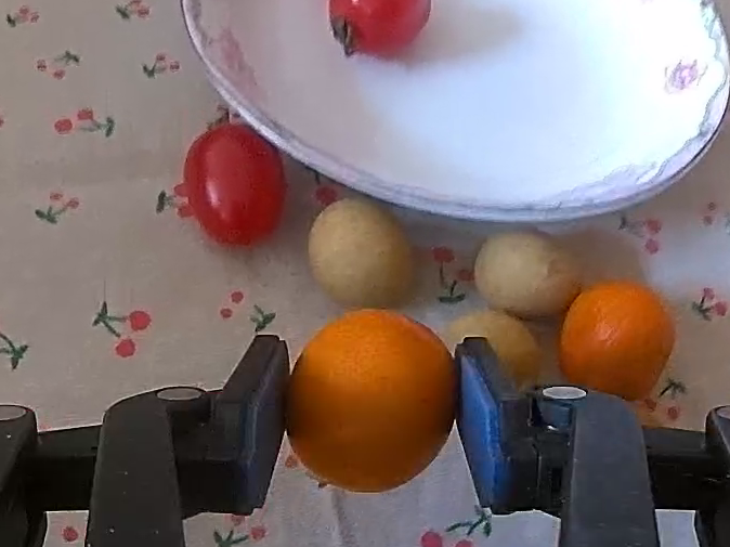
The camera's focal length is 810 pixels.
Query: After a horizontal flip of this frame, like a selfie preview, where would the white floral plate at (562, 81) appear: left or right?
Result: Left
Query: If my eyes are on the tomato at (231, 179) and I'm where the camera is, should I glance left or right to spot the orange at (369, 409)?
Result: Right
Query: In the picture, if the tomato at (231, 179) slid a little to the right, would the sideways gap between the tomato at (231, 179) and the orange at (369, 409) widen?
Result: No
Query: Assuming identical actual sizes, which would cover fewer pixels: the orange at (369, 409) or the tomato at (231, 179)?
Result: The tomato
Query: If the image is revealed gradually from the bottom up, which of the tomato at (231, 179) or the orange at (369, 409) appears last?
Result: The tomato
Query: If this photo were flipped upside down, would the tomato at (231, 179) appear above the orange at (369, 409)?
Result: No
